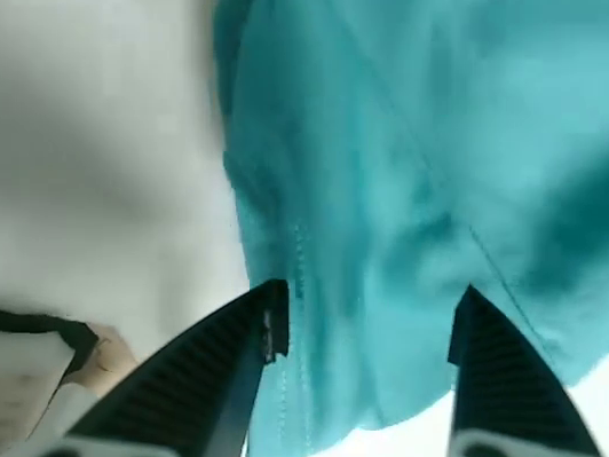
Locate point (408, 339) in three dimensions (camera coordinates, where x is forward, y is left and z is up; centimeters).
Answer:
(15.8, -3.2, -3.4)

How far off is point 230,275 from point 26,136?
0.07 metres

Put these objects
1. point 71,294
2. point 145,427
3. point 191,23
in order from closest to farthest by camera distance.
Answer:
point 145,427
point 191,23
point 71,294

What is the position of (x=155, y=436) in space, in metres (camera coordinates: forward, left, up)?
(0.082, 0.023, -0.033)

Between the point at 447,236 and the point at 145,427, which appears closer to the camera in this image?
the point at 145,427

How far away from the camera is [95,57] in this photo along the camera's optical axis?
131 mm

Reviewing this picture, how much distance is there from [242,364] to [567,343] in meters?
0.11

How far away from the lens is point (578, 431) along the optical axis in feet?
0.27

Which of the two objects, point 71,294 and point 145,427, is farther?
point 71,294

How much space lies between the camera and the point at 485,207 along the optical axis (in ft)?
0.47

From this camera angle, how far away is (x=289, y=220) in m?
0.14

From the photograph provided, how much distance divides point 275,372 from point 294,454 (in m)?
0.03

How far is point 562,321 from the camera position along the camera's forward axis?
0.15 meters

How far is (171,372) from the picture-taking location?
97mm

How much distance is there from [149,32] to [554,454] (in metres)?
0.12

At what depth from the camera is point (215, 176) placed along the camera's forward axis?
144mm

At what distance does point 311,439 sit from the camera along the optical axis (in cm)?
16.5

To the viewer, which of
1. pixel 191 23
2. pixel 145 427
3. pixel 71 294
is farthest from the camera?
pixel 71 294

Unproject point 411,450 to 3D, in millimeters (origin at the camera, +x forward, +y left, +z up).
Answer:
(184, -38, -79)

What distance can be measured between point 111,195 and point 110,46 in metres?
0.04

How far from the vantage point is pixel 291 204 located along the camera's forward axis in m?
0.14

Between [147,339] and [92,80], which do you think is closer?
[92,80]

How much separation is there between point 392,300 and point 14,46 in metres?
0.12
